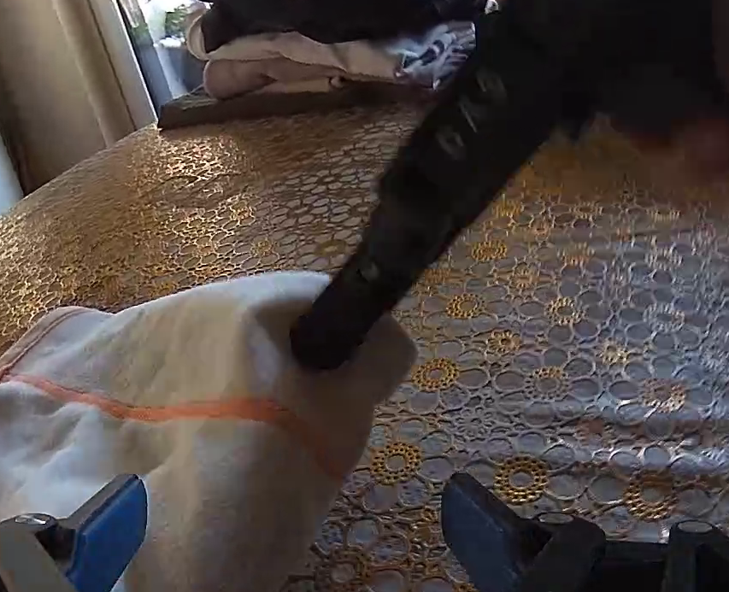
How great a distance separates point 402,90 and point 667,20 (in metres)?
0.487

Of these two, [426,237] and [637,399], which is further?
[637,399]

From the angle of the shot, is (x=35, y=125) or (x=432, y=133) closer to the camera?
(x=432, y=133)

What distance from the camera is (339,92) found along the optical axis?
63.3 cm

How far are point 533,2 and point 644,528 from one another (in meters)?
0.154

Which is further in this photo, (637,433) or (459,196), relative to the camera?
(637,433)

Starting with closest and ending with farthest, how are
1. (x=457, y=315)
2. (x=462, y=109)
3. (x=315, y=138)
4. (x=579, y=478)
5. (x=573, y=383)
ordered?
(x=462, y=109) < (x=579, y=478) < (x=573, y=383) < (x=457, y=315) < (x=315, y=138)

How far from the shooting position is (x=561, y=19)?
133 mm

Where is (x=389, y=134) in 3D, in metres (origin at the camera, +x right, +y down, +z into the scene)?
(0.023, -0.138, 0.536)

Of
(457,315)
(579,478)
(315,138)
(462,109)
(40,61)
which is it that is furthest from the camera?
(40,61)

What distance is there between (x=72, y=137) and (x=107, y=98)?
19.0 centimetres

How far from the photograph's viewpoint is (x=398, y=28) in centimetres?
57.7

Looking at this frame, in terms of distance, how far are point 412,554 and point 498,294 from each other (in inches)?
5.76

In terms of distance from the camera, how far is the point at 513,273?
31.3 centimetres

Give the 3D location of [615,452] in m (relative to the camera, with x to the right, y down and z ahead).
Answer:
(0.089, 0.053, 0.207)

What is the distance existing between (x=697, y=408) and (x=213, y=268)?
11.41 inches

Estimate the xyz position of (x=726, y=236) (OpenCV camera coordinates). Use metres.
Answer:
(0.193, -0.034, 0.298)

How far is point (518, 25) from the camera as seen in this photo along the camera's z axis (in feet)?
0.448

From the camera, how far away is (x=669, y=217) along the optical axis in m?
0.327

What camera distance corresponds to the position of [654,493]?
0.616ft

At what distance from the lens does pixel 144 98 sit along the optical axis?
1732 mm

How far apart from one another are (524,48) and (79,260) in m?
0.411

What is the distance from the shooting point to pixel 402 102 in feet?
1.981
